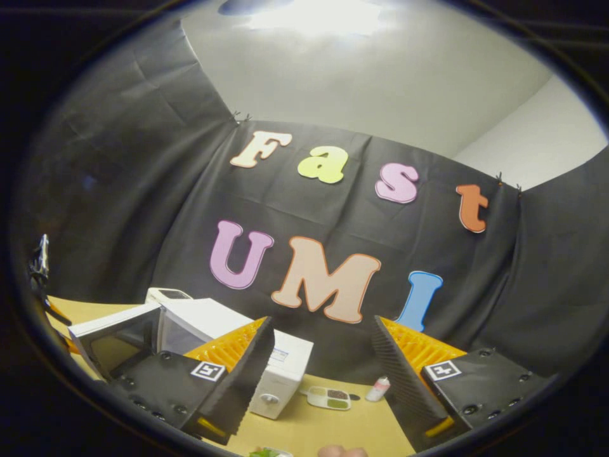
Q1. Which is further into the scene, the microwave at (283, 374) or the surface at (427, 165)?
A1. The surface at (427, 165)

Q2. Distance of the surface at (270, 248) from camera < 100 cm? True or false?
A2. True

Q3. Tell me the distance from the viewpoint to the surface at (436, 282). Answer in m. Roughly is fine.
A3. 0.69 m

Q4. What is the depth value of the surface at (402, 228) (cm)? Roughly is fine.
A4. 79 cm

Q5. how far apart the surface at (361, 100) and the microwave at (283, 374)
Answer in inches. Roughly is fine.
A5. 83 in

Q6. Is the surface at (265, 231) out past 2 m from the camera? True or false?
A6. False

